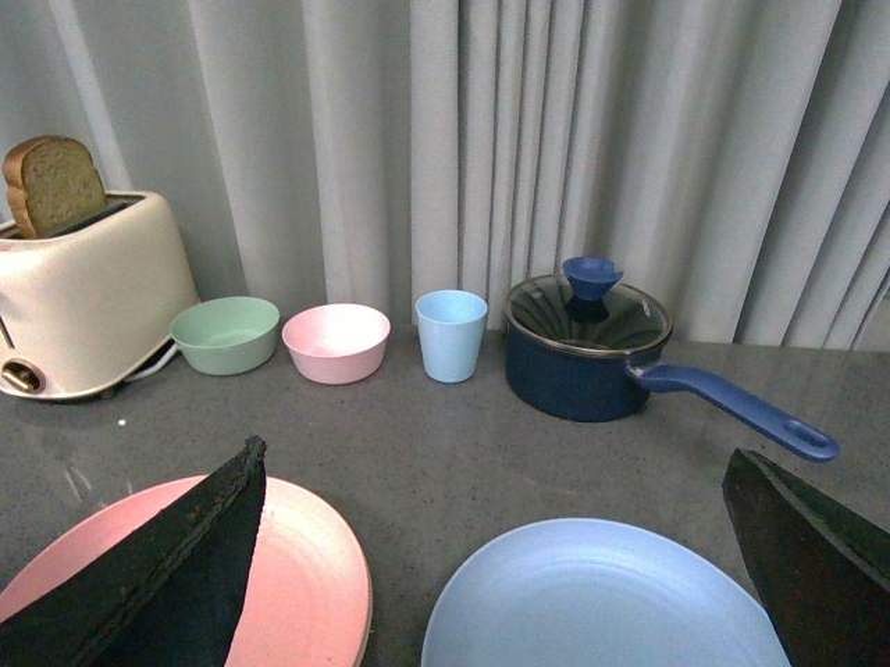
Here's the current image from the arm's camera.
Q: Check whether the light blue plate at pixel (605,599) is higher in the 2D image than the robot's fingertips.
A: no
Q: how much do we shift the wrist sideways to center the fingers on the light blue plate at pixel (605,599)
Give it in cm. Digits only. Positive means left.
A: -10.0
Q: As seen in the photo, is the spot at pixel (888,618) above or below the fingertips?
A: below
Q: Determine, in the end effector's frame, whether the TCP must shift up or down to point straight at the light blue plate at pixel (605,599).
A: down
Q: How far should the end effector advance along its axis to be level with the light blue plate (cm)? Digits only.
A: 16.0
